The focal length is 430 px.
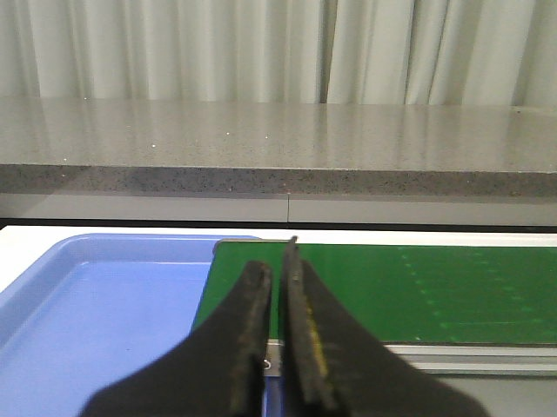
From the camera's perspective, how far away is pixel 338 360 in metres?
0.070

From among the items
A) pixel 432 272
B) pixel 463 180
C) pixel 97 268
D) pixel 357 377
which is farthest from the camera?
pixel 463 180

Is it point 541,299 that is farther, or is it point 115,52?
point 115,52

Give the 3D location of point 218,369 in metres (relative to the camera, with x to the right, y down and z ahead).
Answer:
(-0.009, 0.028, 0.067)

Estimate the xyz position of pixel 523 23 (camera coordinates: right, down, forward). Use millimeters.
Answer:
(596, -404, 1049)

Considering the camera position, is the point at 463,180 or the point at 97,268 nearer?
the point at 97,268

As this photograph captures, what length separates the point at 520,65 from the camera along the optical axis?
42.80 inches

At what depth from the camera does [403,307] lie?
0.341 meters

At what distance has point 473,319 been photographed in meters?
0.327

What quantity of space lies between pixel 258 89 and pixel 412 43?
40.8cm

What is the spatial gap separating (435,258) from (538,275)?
0.087 metres

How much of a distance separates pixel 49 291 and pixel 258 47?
0.787m

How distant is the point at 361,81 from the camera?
112.0cm

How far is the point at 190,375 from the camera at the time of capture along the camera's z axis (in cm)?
6.5

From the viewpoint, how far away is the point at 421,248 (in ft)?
1.418

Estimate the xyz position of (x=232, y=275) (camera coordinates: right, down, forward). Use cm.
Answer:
(-4.2, 7.9, 38.6)

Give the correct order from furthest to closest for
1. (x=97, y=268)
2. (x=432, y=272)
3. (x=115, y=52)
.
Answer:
(x=115, y=52) > (x=97, y=268) > (x=432, y=272)

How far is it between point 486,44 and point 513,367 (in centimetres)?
100.4

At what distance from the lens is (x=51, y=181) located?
0.606 m

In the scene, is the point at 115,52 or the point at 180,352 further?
the point at 115,52

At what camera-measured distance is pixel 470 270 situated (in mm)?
393

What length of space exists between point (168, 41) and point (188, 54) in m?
0.057

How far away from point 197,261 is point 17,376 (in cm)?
21.7
